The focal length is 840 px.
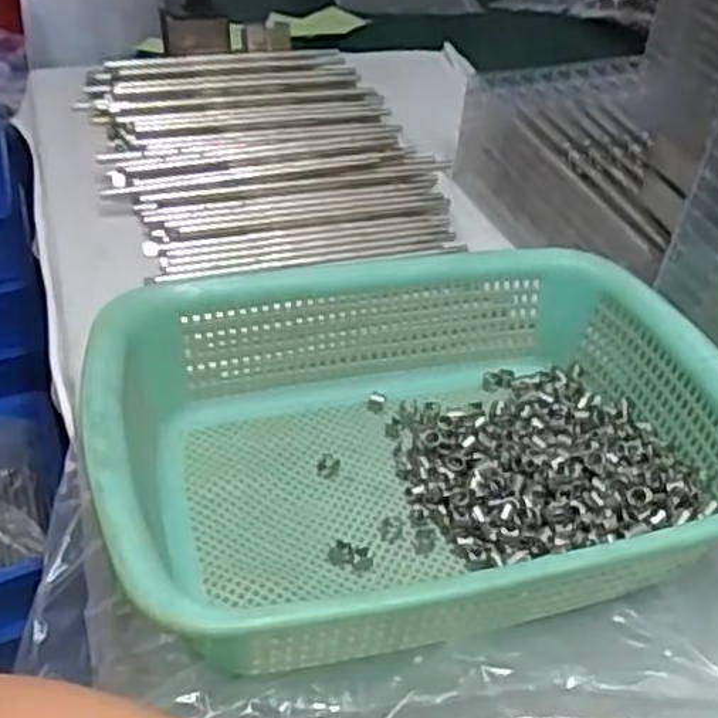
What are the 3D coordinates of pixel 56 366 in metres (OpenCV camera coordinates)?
(-0.181, 0.007, 0.524)

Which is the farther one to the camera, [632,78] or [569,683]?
[632,78]

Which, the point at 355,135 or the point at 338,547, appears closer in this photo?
the point at 338,547

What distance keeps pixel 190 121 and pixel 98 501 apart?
473 mm

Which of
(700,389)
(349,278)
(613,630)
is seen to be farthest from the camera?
(349,278)

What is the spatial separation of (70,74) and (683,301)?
621 mm

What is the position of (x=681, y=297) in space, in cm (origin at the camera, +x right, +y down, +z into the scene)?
(17.4, -3.3, 44.9)

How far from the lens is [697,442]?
1.370 ft

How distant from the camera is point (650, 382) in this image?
1.496 feet

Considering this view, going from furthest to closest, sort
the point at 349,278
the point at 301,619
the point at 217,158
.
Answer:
1. the point at 217,158
2. the point at 349,278
3. the point at 301,619

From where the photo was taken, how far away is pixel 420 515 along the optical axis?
0.417 meters

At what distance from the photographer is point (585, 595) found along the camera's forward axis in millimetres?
372

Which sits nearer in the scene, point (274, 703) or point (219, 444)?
point (274, 703)

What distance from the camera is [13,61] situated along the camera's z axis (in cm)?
193.3

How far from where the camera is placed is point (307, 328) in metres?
0.473

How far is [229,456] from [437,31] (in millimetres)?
738

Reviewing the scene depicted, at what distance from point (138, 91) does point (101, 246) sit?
18.9cm

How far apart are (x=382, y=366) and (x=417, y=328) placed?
31 millimetres

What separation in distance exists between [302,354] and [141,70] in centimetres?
42.5

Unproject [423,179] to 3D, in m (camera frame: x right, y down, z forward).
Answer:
(0.054, -0.143, 0.701)

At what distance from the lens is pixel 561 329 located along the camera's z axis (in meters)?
0.505

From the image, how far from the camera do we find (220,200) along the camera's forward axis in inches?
25.54

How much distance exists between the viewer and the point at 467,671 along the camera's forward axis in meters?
0.347
